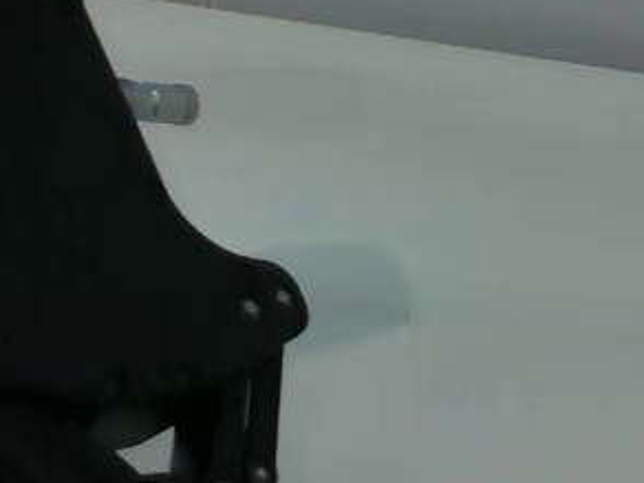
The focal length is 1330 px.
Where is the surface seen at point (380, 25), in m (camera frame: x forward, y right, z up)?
(0.766, 0.034, 0.124)

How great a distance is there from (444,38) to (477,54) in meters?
0.032

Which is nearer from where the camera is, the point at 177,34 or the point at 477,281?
the point at 477,281

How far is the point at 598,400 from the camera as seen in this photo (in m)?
0.480

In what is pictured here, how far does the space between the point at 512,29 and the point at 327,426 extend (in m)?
0.398

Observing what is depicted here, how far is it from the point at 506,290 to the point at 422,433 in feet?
0.350

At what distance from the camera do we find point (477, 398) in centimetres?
46.8

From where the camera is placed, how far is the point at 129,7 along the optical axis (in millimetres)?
707

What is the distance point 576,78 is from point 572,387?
0.305m

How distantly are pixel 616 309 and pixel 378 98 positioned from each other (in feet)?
0.616

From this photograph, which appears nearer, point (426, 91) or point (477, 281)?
point (477, 281)

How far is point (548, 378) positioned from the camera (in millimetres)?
486

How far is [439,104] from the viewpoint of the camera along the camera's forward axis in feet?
2.219

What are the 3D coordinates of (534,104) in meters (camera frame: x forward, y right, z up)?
(0.702, 0.113, 0.073)

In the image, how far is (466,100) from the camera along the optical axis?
0.689 meters

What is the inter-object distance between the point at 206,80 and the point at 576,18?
24.4 centimetres

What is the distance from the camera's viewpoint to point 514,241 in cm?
56.9

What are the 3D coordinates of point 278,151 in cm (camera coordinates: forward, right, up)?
(59.9, -1.9, 4.0)

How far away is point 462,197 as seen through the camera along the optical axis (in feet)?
1.946

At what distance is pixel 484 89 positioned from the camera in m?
0.706
